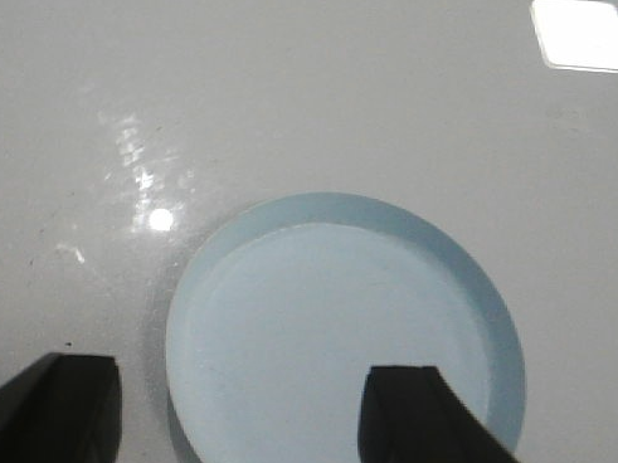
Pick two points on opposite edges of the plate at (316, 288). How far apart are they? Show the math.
Actual size ≈ 18.4 cm
Edge pixels: (202, 459), (473, 260)
Size in the image = √((473 − 202)² + (459 − 260)²) = 336 px
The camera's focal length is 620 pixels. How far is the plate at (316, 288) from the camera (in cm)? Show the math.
Distance = focal length × actual size ÷ size in the image = 620 × 18.4 ÷ 336 = 34.0 cm
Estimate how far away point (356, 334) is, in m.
0.340
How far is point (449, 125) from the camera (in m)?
0.413
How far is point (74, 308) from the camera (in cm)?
33.1
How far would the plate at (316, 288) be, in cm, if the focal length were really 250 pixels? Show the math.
Distance = focal length × actual size ÷ size in the image = 250 × 18.4 ÷ 336 = 13.7 cm
